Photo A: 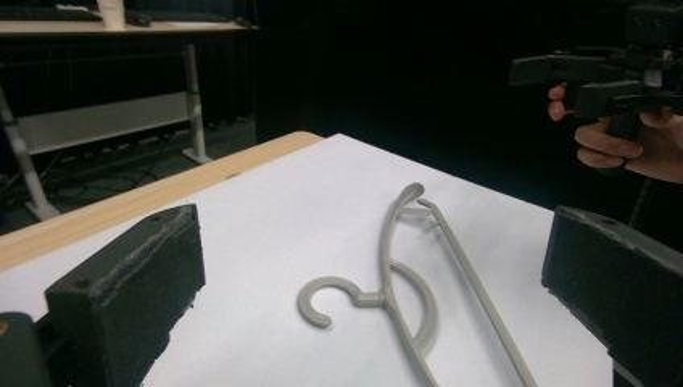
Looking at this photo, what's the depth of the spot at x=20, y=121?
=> Its depth is about 135.3cm.
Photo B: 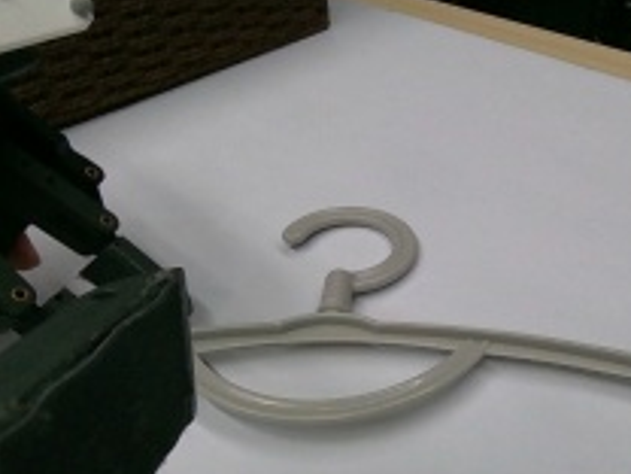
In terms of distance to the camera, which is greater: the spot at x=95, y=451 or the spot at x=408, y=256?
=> Farther: the spot at x=408, y=256
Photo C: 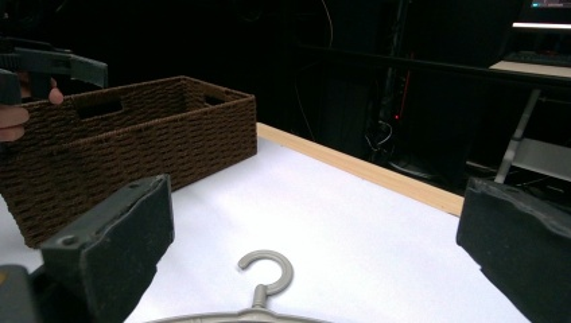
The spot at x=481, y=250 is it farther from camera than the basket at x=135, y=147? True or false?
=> false
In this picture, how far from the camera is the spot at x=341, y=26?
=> Somewhere near 141.9cm.
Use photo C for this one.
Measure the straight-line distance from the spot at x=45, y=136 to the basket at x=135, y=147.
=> ~26.3cm
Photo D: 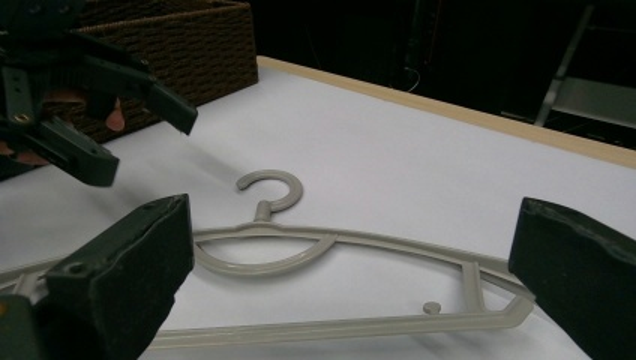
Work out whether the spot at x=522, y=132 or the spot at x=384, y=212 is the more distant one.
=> The spot at x=522, y=132 lies farther out.
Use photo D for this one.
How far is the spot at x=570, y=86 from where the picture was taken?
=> Depth: 141.7cm.
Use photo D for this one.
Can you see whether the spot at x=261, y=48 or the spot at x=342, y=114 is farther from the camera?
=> Probably the spot at x=261, y=48.
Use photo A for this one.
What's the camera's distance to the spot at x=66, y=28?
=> The spot at x=66, y=28 sits about 104.6cm away.
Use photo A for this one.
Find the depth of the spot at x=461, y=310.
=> Estimated at 36.1cm.
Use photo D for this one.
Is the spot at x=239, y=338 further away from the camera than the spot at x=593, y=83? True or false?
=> false
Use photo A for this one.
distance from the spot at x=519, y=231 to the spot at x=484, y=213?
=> approx 5.4cm
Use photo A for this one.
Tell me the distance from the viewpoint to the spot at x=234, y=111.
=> 263.5cm from the camera.
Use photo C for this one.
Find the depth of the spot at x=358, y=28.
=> Close to 137.2cm.
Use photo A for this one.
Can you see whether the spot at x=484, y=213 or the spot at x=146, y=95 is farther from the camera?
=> It's the spot at x=146, y=95.
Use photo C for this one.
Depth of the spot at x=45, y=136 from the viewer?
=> I'd estimate 53.5cm.
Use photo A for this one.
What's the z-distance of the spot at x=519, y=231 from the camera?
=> It's roughly 49.3cm from the lens.
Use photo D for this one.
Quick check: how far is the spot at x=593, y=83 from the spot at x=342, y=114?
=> Somewhere around 148.0cm.
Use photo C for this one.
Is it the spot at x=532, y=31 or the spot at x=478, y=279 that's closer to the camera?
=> The spot at x=478, y=279, I think.
